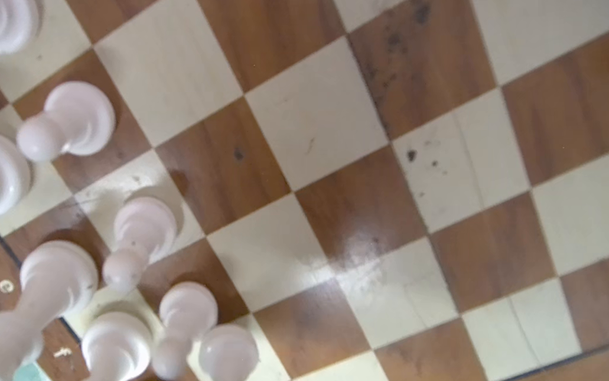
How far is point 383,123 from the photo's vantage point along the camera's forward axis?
0.10m

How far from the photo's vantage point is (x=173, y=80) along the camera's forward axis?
87 millimetres

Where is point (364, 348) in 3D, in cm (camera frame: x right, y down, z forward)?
(1.6, 4.2, 11.9)

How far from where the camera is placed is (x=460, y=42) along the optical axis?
0.09 meters

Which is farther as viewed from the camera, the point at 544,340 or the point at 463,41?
the point at 544,340

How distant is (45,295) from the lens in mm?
86

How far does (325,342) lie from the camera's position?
0.384 ft

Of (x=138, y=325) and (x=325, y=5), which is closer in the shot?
(x=325, y=5)

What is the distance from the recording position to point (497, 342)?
122mm

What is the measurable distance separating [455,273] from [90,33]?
10.6cm

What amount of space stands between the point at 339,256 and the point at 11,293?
94 millimetres

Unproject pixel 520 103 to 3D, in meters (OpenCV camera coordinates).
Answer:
(0.047, -0.018, 0.098)

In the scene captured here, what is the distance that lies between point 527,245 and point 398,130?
0.146ft

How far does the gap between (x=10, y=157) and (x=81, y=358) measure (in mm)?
63

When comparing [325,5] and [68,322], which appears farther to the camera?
[68,322]

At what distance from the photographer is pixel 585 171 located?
0.11 metres

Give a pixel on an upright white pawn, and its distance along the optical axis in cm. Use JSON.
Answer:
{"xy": [228, 352], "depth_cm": 10.1}

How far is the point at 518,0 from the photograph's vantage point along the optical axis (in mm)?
91
